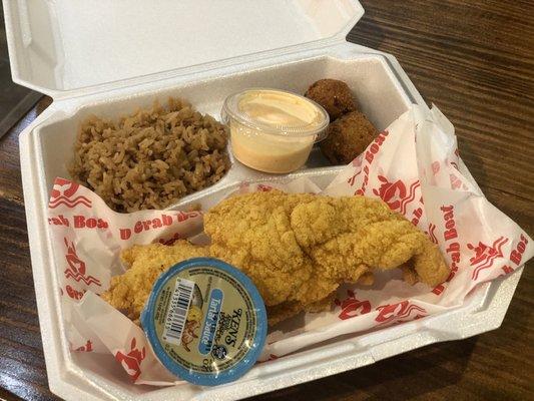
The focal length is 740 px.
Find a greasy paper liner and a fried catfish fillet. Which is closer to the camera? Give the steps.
Greasy paper liner: pixel (373, 173), depth ≈ 42.8 cm
Fried catfish fillet: pixel (292, 251), depth ≈ 37.0 cm
Comparison: 37.0 < 42.8
Closer: fried catfish fillet
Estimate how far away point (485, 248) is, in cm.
38.1
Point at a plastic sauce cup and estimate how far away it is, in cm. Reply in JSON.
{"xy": [205, 321], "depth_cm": 35.6}
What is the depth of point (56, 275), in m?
0.379
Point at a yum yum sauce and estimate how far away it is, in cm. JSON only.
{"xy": [275, 129], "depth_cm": 44.2}
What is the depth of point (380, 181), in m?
0.424
